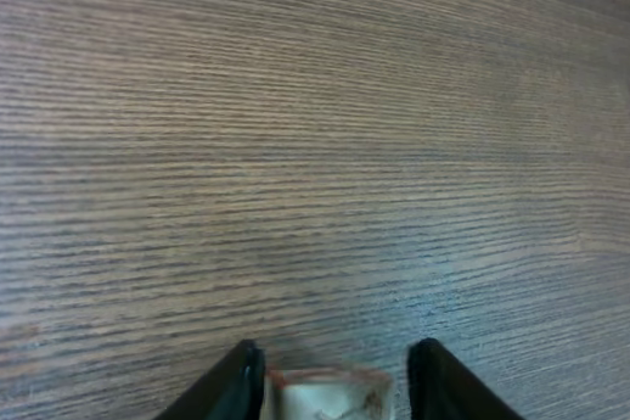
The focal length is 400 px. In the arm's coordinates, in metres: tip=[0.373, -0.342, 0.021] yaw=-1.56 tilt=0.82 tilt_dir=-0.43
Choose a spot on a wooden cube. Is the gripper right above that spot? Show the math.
Wooden cube: at (322, 402)
Spot straight below the gripper: (339, 359)
Gap right in the image ≈ -0.008 m
Gap up in the image ≈ -0.008 m
Image right, in the arm's axes = (cos(yaw), sin(yaw)) = (cos(-1.56), sin(-1.56)) = (0.011, -1.000)
Image up, in the arm's axes = (-sin(yaw), cos(yaw)) = (1.000, 0.011)
Move = gap right · image right + gap up · image up = -0.008 · (0.011, -1.000) + (-0.008) · (1.000, 0.011) = (-0.008, 0.008) m
New position = tip + move = (0.373, -0.342) + (-0.008, 0.008) = (0.365, -0.334) m
Distance to move = √((-0.008)² + 0.008²) = 0.011 m
Lined up (within 0.02 m)? 0.011 < 0.02, so yes
